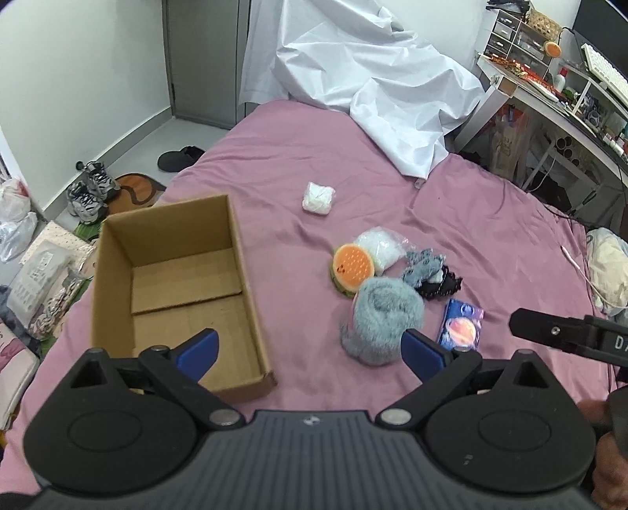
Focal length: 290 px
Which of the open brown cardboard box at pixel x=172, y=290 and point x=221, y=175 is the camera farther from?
Point x=221, y=175.

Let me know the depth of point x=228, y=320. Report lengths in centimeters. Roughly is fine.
Roughly 31cm.

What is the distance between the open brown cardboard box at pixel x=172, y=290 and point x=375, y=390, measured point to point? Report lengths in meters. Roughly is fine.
My estimate is 0.26m.

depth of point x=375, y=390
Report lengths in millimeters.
Somewhere near 281mm.

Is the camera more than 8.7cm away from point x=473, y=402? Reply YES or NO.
NO

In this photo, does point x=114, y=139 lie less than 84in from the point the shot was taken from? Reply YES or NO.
YES

